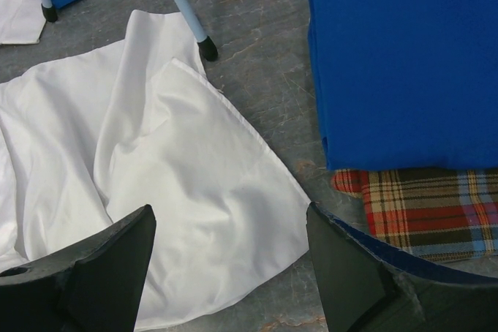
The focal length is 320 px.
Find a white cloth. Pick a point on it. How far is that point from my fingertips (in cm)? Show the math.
Where the fingertips would meet: pixel (229, 212), depth ~ 15.0 cm
White cloth: pixel (128, 137), depth ~ 38.8 cm
Forward = object depth - fingertip depth = 38.8 - 15.0 = 23.8 cm
Right of the fingertips ~ -12.7 cm
Down from the fingertips ~ -6.5 cm
Straight-line distance = sqrt(forward**2 + right**2 + down**2) = sqrt(23.8**2 + (-12.7)**2 + (-6.5)**2) = 27.7 cm
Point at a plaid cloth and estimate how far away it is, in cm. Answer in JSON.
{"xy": [450, 215], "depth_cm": 24.2}
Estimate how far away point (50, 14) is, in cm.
48.1
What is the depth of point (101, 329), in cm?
8.9
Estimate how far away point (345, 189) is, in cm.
28.9
